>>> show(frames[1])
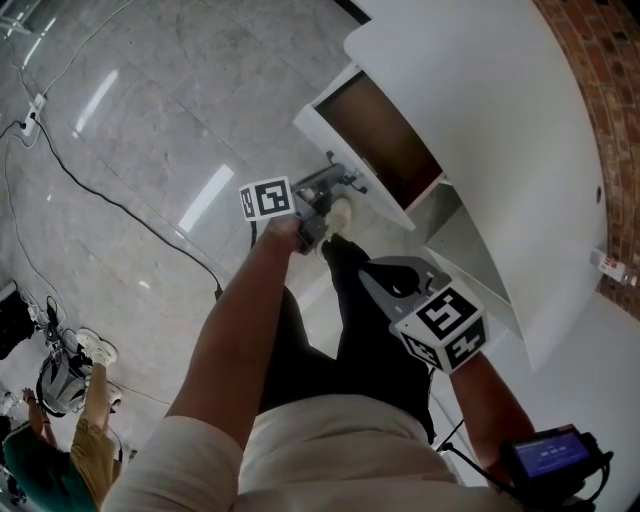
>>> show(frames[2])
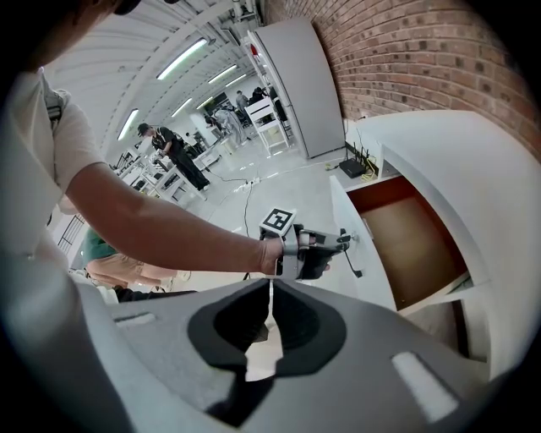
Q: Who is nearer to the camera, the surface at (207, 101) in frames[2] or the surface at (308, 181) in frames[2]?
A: The surface at (308, 181) in frames[2].
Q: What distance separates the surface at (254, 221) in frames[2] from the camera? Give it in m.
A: 1.30 meters.
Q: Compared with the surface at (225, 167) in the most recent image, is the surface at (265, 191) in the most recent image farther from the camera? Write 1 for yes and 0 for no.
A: 0
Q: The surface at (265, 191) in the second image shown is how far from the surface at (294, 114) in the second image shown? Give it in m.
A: 0.93 meters.
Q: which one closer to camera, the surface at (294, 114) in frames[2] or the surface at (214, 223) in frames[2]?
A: The surface at (294, 114) in frames[2].
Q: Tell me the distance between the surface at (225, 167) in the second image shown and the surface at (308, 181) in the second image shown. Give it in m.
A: 2.24 meters.
